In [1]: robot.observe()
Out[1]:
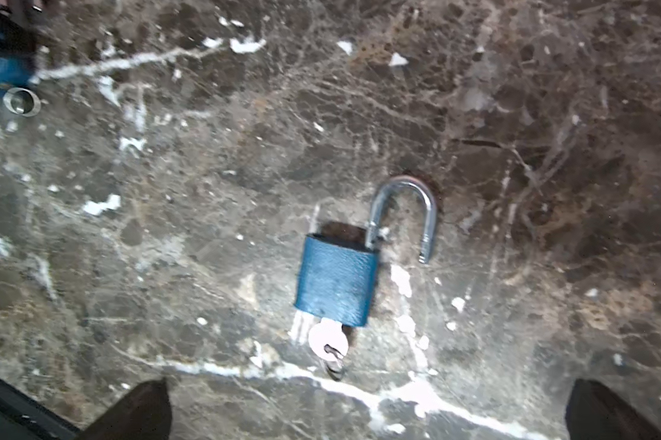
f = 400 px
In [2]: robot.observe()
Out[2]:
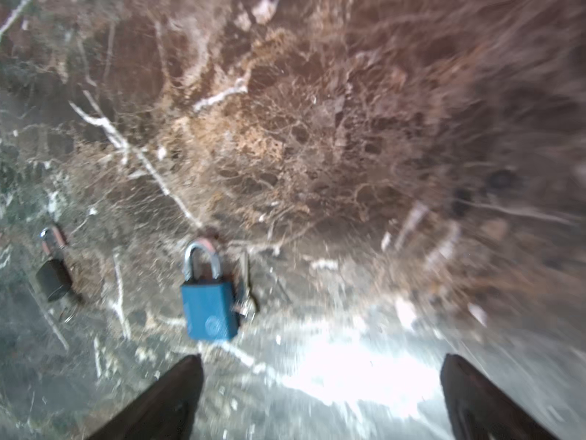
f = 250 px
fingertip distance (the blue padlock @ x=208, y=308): 9 centimetres
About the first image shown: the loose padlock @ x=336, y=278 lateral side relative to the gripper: left
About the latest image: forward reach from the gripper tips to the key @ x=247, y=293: 6 centimetres
